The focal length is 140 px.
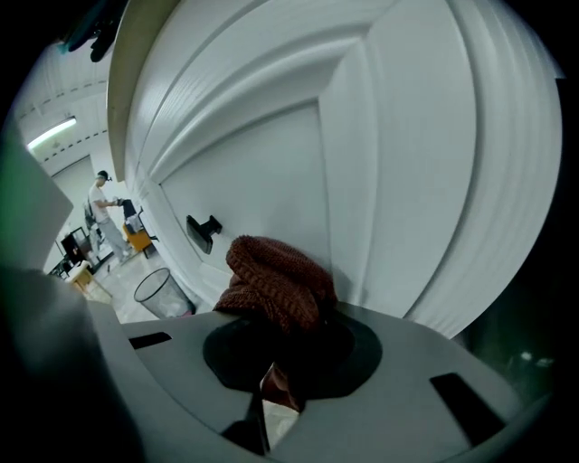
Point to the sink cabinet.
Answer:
[298, 155]

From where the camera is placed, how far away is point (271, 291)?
79 mm

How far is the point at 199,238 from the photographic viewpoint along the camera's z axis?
0.084m

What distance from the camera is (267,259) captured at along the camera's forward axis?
8.8 cm

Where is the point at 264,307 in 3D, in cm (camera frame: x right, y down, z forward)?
(-1.8, 4.9, 7.9)

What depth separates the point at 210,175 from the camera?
76 mm

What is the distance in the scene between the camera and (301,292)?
8.2 cm

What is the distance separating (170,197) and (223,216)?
0.087 m

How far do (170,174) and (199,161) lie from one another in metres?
0.055

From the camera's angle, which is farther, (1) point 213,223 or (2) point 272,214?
(1) point 213,223

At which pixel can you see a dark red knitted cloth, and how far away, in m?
(277, 281), 0.082 m

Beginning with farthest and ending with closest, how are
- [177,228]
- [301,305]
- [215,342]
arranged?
[177,228], [301,305], [215,342]

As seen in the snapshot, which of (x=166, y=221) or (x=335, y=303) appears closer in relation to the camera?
(x=335, y=303)

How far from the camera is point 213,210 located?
0.093m

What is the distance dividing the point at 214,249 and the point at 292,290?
0.303 ft

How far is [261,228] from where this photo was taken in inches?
3.17

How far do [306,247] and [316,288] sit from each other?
0.033 meters

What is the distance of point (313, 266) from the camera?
88 millimetres

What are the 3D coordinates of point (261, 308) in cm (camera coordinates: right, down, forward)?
(-2.0, 5.0, 7.9)
